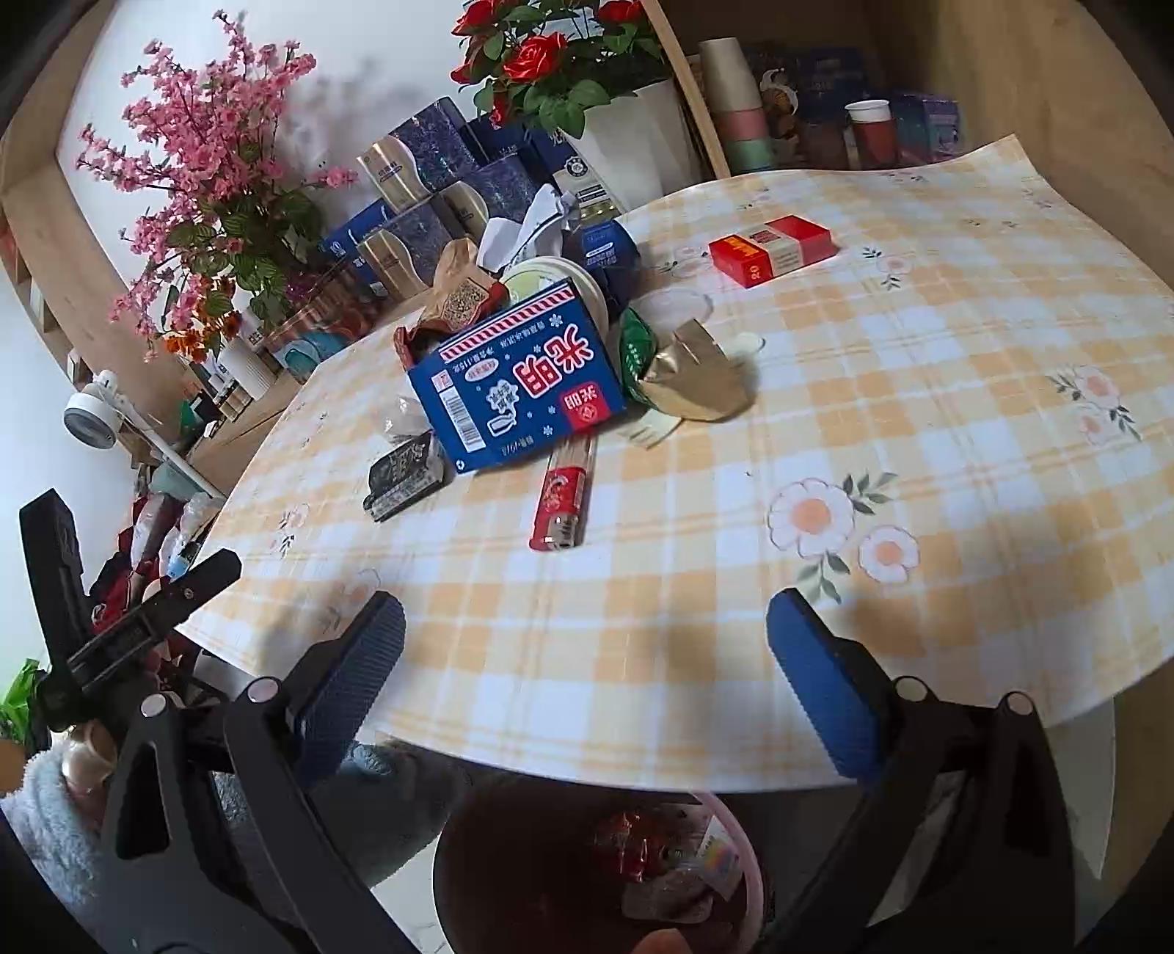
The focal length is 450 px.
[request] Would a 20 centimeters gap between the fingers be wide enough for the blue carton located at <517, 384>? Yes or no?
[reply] yes
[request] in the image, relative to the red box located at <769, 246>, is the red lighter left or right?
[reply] left
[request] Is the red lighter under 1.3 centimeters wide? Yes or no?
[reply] no
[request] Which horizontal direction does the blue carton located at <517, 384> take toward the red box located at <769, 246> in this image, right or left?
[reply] right
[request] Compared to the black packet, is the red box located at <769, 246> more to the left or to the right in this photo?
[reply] right
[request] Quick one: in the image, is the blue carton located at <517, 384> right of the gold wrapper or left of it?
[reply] left
